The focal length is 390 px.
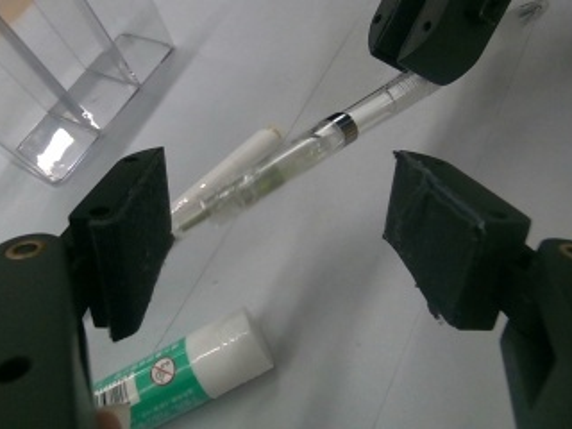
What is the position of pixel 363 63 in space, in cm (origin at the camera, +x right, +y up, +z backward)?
(4.4, 8.6, -22.5)

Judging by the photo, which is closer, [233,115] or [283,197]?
[283,197]

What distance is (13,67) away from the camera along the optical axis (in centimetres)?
17.5

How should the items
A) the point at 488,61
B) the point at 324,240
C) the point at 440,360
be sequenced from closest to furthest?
the point at 440,360
the point at 324,240
the point at 488,61

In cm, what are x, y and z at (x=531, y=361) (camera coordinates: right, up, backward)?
(4.2, -2.6, -7.1)

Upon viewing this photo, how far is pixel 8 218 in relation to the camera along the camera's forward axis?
0.714 ft

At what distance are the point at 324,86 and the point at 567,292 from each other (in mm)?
179

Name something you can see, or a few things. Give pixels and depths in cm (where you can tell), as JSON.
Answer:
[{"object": "clear pen", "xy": [295, 161]}, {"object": "green-and-white tube", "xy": [188, 367], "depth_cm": 13.7}, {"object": "white pen", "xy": [227, 168], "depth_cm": 19.3}]

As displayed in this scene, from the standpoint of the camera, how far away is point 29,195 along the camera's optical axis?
0.733 feet

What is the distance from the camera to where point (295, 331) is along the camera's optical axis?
0.162m

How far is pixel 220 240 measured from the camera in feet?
0.616

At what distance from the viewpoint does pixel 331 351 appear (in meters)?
0.156

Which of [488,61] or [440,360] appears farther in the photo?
[488,61]

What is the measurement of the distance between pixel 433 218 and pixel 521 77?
154 millimetres

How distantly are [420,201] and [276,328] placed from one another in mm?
92

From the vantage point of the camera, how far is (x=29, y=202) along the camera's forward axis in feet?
0.723

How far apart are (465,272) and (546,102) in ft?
0.510

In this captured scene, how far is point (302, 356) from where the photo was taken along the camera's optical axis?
15.7 centimetres
